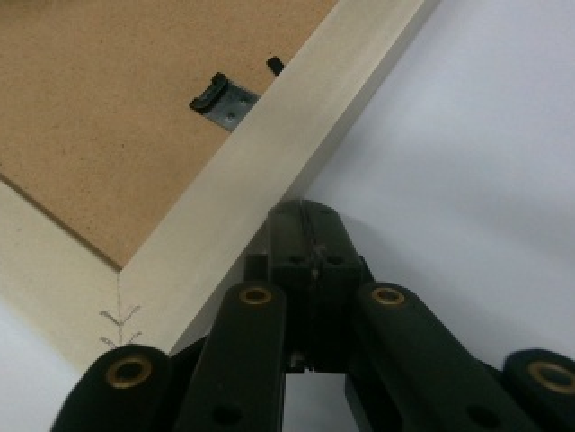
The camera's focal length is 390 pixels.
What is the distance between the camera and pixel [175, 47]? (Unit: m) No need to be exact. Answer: Around 0.18 m.
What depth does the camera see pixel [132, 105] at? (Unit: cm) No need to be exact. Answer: Around 17 cm.
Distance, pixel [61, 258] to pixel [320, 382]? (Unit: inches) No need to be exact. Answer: Around 4 in.
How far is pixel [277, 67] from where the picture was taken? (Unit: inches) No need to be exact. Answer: Around 6 in.
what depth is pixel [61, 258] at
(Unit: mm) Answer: Around 124 mm.
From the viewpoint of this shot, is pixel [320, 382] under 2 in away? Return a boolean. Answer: False
